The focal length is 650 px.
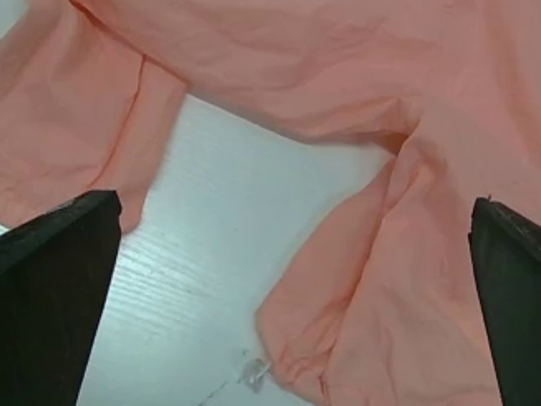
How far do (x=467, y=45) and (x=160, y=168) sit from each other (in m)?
0.23

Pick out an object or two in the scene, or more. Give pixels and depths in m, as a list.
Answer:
- faint scuff [258,373]: 0.386 m

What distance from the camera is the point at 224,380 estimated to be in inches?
15.04

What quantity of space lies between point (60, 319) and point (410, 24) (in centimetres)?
36.6

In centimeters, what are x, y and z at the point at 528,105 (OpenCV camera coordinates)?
(18.4, -6.9, 44.8)

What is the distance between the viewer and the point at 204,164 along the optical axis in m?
0.40

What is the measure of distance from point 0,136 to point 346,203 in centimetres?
20.2

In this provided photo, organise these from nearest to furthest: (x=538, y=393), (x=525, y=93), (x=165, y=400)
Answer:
(x=538, y=393) < (x=165, y=400) < (x=525, y=93)

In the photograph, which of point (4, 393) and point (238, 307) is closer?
point (4, 393)

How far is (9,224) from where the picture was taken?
14.28 inches

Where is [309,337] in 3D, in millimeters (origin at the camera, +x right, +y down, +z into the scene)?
(23, 76, 383)

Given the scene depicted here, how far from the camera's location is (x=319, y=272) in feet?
1.30

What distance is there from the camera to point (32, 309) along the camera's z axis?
0.368ft

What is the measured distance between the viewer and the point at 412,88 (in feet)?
1.41

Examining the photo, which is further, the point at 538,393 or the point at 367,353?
the point at 367,353

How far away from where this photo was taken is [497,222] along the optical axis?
0.12 metres

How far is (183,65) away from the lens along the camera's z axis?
1.258ft

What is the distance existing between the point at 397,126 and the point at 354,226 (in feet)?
0.23
